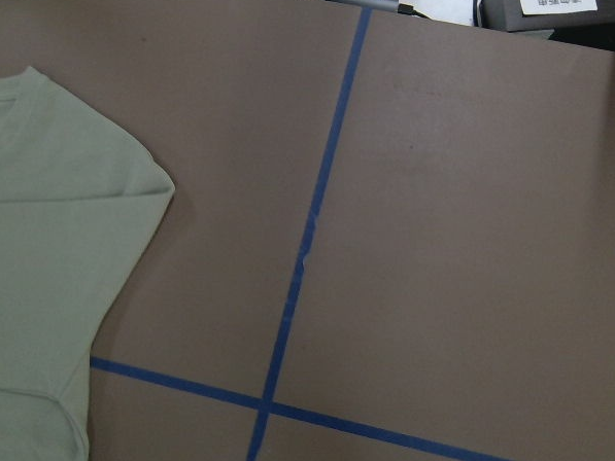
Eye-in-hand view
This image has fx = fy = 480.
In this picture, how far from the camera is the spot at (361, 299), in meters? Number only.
0.434
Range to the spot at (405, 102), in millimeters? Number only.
463
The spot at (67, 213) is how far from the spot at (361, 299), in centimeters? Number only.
29.3
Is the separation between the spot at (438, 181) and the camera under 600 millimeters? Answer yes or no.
yes
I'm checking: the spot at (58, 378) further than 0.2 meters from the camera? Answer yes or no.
yes
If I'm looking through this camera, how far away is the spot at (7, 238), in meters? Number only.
0.462
